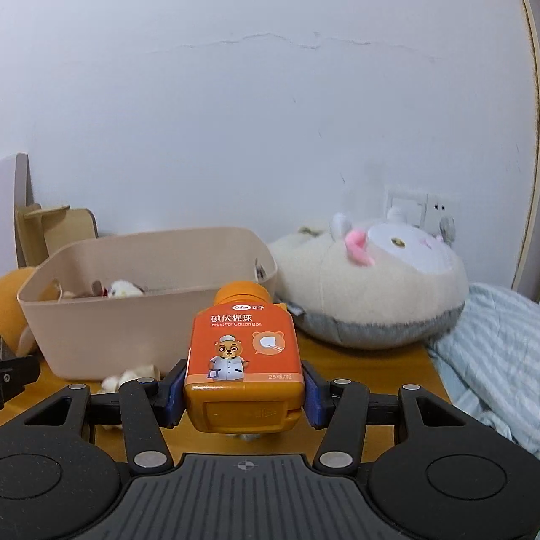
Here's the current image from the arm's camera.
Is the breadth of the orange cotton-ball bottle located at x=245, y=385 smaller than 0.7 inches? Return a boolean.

false

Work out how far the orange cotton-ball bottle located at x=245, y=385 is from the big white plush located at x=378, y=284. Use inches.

9.7

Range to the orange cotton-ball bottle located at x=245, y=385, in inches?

4.4

